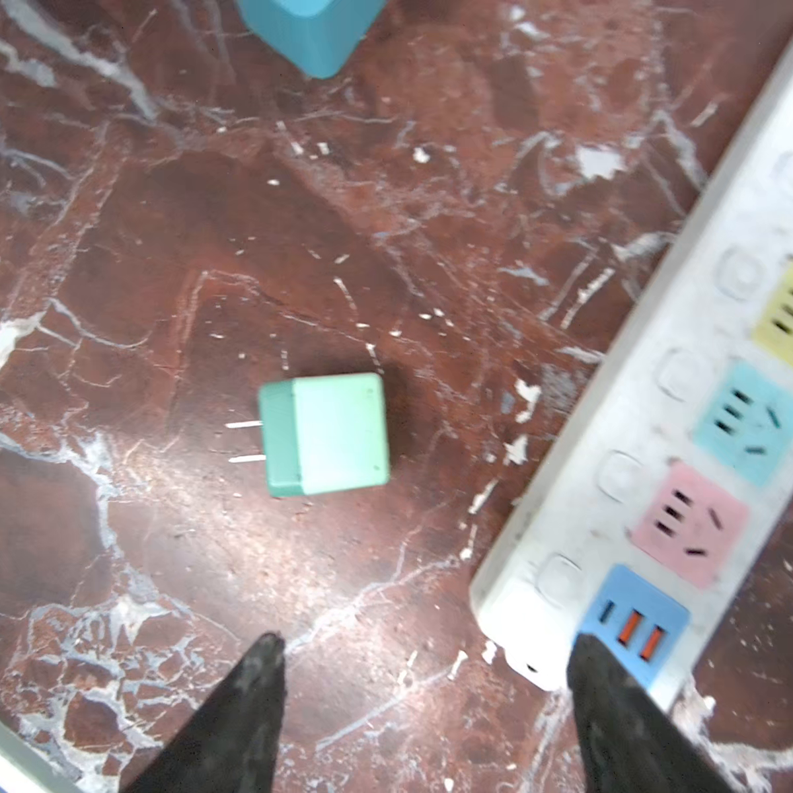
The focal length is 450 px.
What distance is the white power strip from the camera at?
Approximately 166 mm.
To grasp the green plug, what opening width is needed?
Approximately 46 mm.
Estimate how far from the lens the green plug is.
Approximately 168 mm.
